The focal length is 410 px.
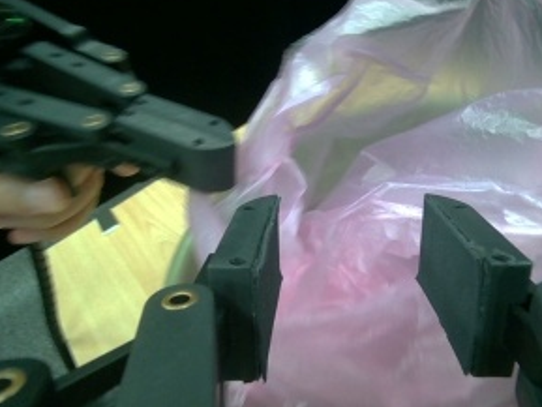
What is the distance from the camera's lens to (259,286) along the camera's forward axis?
0.074 m

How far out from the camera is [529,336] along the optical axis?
0.207ft

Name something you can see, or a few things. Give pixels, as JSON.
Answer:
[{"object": "bag", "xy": [501, 141]}]

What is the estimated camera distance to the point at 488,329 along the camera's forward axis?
0.070 m

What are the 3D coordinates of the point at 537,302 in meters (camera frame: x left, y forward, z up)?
(-0.043, 0.062, -0.016)

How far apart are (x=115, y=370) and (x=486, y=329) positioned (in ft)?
0.208

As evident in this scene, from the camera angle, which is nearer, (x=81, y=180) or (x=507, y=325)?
(x=507, y=325)

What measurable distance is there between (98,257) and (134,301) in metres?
0.095

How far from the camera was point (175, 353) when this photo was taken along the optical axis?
0.186 ft

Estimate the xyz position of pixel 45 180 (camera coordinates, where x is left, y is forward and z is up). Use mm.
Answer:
(90, 175, 9)

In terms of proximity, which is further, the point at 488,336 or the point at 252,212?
the point at 252,212

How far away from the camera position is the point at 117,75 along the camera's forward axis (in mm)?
159

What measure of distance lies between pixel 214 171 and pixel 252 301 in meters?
0.081

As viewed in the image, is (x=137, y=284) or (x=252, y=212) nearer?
(x=252, y=212)

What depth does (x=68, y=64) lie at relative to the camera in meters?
0.158

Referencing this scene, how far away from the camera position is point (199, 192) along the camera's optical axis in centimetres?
15.3

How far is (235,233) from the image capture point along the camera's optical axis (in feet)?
0.278
